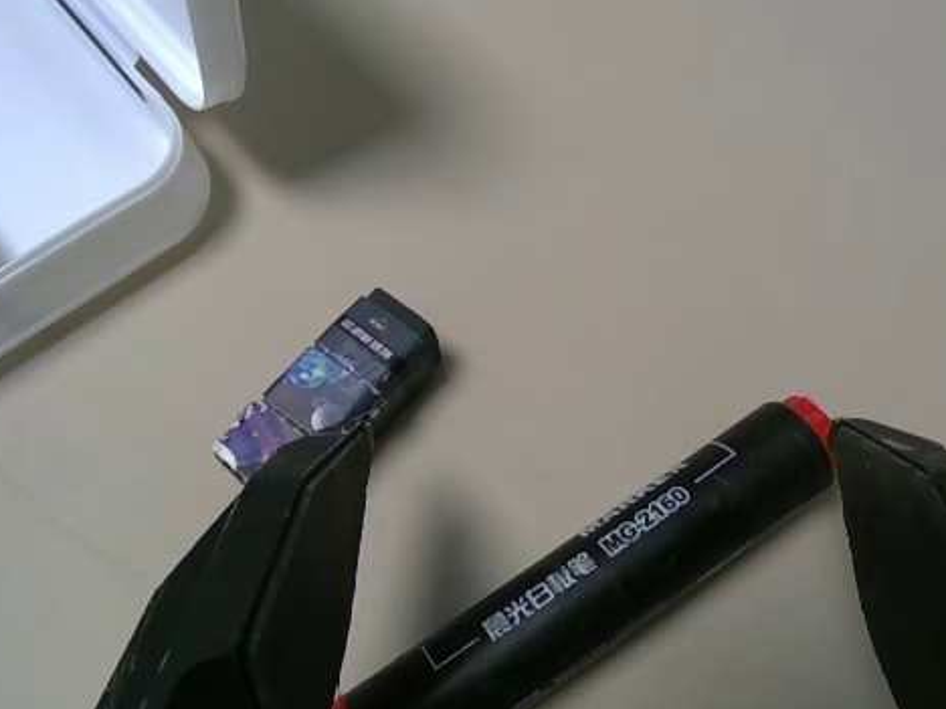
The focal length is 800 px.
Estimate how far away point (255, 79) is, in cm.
18.7
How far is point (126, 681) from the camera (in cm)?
7.2
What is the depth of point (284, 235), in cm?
16.8
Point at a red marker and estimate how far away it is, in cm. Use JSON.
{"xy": [595, 568], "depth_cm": 12.8}
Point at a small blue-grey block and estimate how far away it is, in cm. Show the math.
Position in the image: (324, 386)
Edges: (249, 478), (418, 316)
Size in the image = sqrt((418 - 249)^2 + (478 - 316)^2) = 234 px
Real size: about 4.1 cm
Depth = focal length * real size / size in the image = 800 * 4.1 / 234 = 14.0 cm
